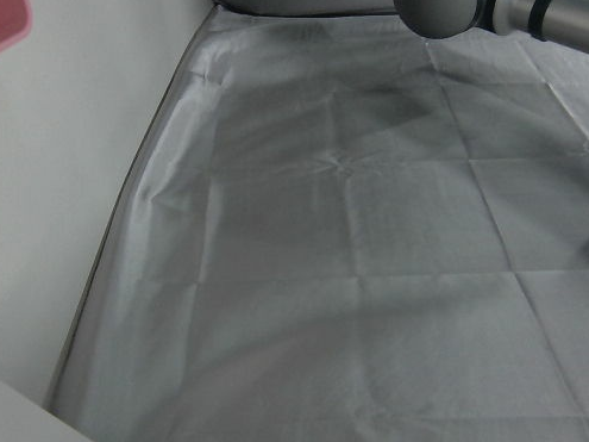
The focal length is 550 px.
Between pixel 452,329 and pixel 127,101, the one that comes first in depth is pixel 452,329.
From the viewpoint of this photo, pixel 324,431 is 0.498 m away.
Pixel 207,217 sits 0.690 m from the camera.
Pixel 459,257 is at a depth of 0.654 m.
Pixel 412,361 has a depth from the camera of 0.552 m.
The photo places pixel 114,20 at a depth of 0.652 m.
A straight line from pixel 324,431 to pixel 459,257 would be 0.270 m long.
